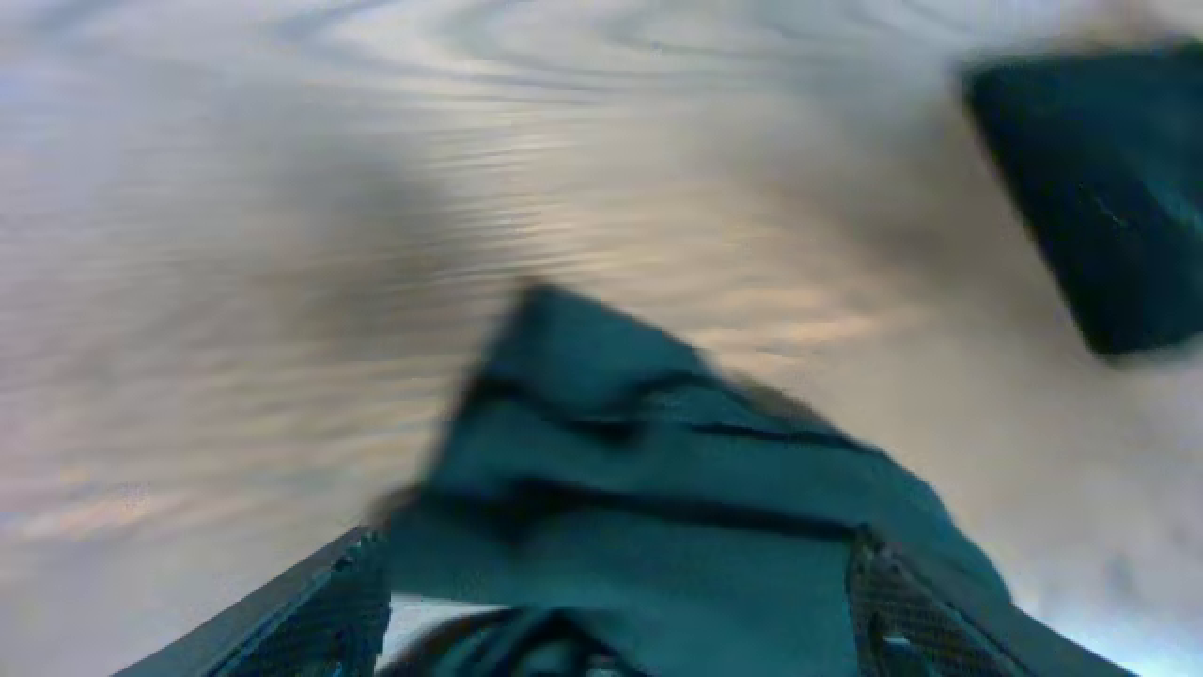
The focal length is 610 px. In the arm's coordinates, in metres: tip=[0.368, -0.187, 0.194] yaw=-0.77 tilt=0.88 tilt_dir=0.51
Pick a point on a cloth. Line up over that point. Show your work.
Cloth: pixel (636, 508)
Spot straight below the gripper: (462, 569)
Gap right in the image ≈ 0.067 m
Gap up in the image ≈ 0.024 m
Image right, in the arm's axes = (cos(yaw), sin(yaw)) = (cos(-0.77), sin(-0.77)) = (0.718, -0.696)
Image up, in the arm's axes = (-sin(yaw), cos(yaw)) = (0.696, 0.718)
Move = gap right × image right + gap up × image up = 0.067 × (0.718, -0.696) + 0.024 × (0.696, 0.718) = (0.065, -0.029) m
New position = tip + move = (0.368, -0.187) + (0.065, -0.029) = (0.433, -0.216) m
Distance to move = √(0.065² + (-0.029)²) = 0.071 m
Lined up before moving (within 0.02 m)? 0.071 ≥ 0.02, so no
